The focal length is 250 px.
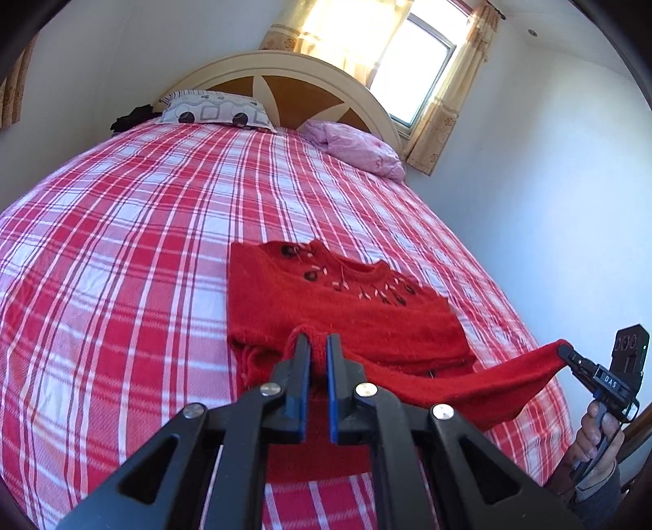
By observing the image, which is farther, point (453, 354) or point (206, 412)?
point (453, 354)

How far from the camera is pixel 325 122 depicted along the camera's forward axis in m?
1.290

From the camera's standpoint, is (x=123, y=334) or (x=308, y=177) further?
(x=308, y=177)

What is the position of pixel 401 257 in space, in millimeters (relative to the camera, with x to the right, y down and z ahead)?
(201, -49, 576)

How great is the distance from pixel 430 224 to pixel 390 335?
0.823m

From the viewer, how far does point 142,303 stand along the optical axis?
23.8 centimetres

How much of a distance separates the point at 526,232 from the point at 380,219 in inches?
55.60

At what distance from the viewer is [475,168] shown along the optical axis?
5.694 ft

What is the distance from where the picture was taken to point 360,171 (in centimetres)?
118.8

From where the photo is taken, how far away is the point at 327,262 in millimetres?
424

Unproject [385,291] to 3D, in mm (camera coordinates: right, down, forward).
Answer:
(122, 24, 441)

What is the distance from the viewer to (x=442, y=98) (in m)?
1.334

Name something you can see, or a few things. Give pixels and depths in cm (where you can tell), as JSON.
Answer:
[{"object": "crumpled pink pillow", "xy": [358, 150], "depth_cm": 119.7}, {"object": "red-and-white plaid bedsheet", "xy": [122, 244], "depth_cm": 27.9}, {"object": "stretched red sleeve", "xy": [488, 383]}, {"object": "neckline", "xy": [363, 272], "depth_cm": 46.3}]

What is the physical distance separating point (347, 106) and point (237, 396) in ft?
5.816

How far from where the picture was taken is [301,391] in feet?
0.248

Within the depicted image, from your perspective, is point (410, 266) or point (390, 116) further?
point (390, 116)

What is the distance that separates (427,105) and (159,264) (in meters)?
2.032

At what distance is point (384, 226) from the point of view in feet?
2.299
